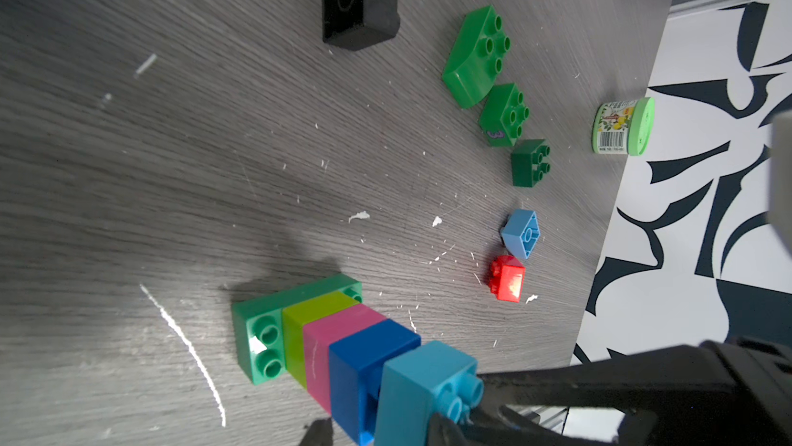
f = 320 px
Input: To put a marker next to the green brick at [255, 314] on the side farthest from the light blue brick at [522, 228], should it go on the right or left of the green brick at [255, 314] in the photo?
Output: Left.
Input: To push the green brick at [255, 314] closer to the light blue brick at [522, 228], which way in the camera image should the gripper shove it, left or right?
Output: Right.
Input: If the photo is trimmed a little at a time from the bottom, which of the light blue brick at [522, 228] or the green brick at [255, 314] gets cut off first?
Output: The green brick.
